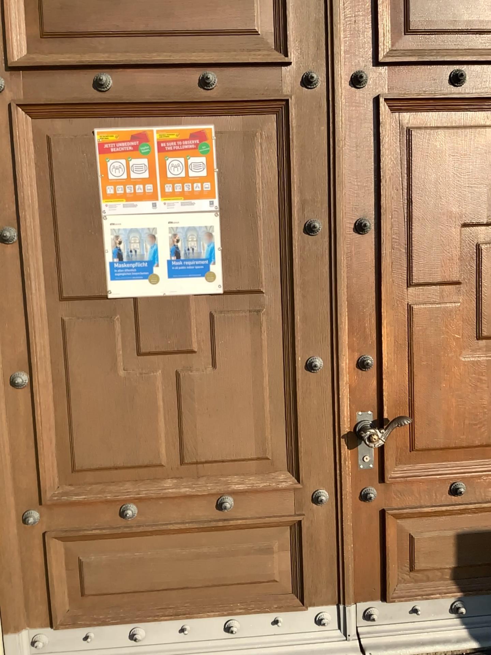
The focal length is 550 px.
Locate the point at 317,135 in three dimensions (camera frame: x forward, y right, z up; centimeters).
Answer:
(198, 26, 67)

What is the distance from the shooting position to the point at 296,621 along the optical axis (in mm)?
2176

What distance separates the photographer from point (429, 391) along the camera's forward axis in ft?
7.00

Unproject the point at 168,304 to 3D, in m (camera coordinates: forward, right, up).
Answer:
(2.04, -0.28, 0.06)

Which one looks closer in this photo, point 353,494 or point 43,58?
point 43,58

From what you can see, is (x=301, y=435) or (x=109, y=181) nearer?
(x=109, y=181)

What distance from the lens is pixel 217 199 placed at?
2.00m

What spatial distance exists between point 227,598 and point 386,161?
5.90 feet

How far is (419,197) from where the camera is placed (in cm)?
206

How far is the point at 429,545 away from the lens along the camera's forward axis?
2203 millimetres

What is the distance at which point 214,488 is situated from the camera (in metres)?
2.11

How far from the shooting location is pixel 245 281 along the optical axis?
2.04m

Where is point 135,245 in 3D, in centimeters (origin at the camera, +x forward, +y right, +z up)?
(200, -40, 27)

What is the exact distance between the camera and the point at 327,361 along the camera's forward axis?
6.80 feet

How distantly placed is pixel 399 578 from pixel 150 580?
3.25ft

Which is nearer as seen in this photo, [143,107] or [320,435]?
[143,107]

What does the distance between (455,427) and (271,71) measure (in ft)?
4.97

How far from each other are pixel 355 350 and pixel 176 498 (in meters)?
0.89

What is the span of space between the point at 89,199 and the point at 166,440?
93 centimetres

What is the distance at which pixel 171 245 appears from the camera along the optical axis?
201 centimetres

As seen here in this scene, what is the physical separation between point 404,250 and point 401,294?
0.17 m
